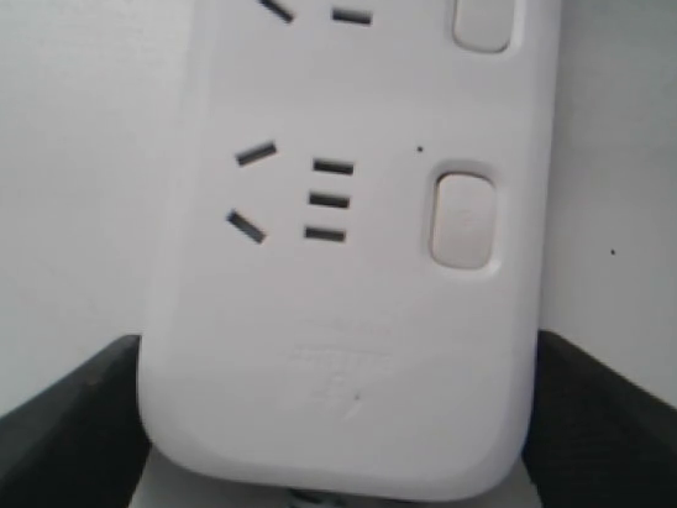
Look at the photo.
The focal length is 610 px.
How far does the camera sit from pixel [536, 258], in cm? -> That's 11.2 cm.
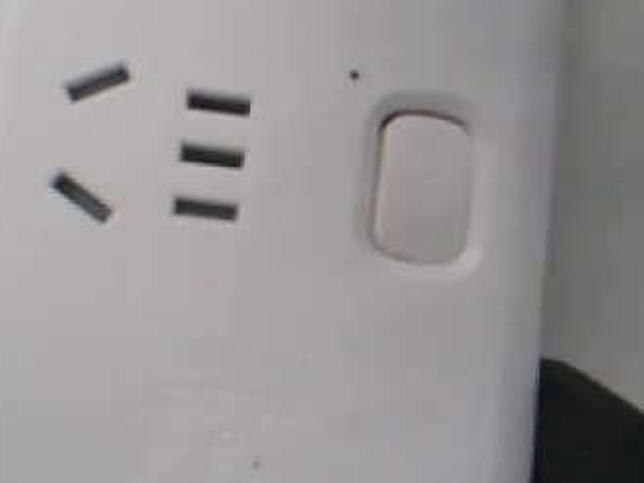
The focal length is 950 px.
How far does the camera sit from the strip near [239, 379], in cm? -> That's 10.5 cm.
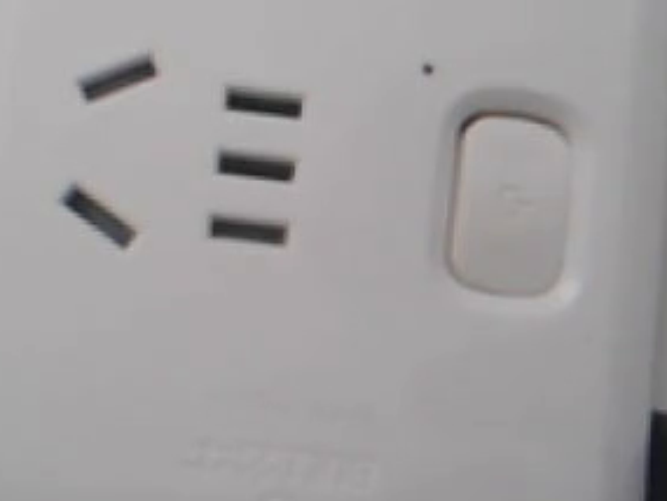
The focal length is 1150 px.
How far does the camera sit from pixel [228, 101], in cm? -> That's 10.8 cm.
